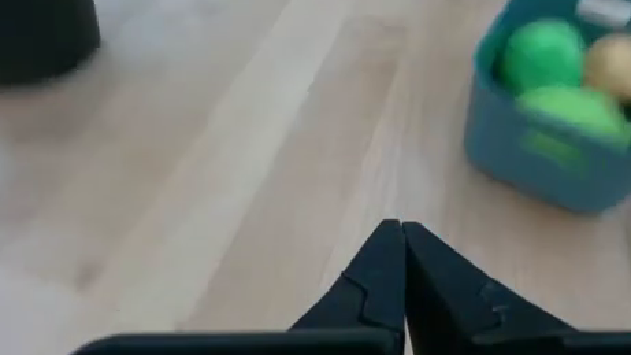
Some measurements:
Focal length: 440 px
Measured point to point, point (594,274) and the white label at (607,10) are 17.0 cm apart.
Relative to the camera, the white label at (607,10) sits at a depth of 25.4 cm.
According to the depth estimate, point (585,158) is 18.1 cm from the camera.
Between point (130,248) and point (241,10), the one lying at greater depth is point (241,10).
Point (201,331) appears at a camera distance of 19.1 cm.
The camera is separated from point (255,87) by 27.7 cm.
